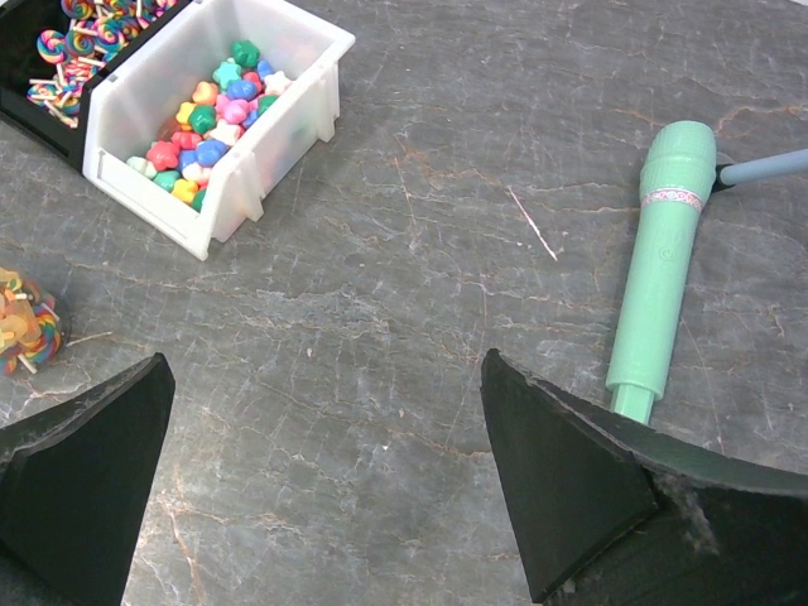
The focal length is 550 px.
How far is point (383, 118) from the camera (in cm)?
44.3
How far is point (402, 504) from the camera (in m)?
0.329
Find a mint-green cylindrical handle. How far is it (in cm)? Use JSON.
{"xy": [681, 160], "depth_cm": 36.6}
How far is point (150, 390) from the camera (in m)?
0.131
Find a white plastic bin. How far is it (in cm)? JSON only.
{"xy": [301, 43], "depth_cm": 40.3}
